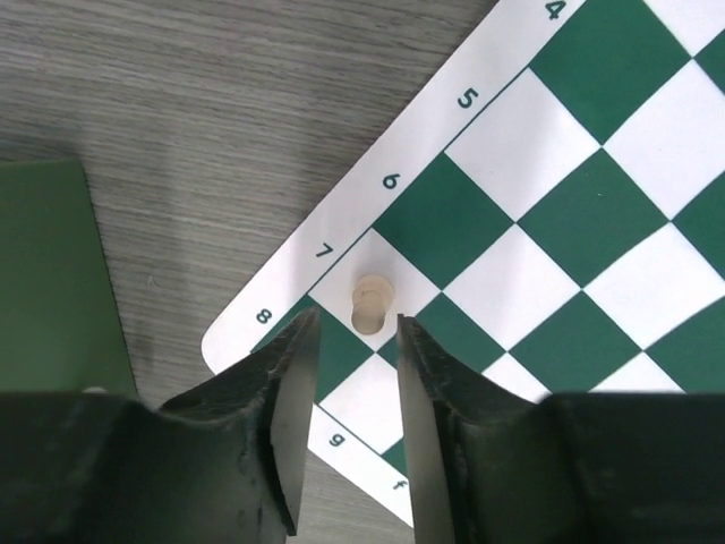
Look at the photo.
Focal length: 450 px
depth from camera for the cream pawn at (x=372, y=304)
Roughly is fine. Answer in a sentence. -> From the look of it, the cream pawn at (x=372, y=304) is 15 cm from the camera.
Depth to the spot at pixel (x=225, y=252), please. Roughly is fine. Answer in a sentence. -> The camera's distance to the spot at pixel (x=225, y=252) comes out to 17 cm.
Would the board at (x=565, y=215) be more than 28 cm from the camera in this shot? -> No
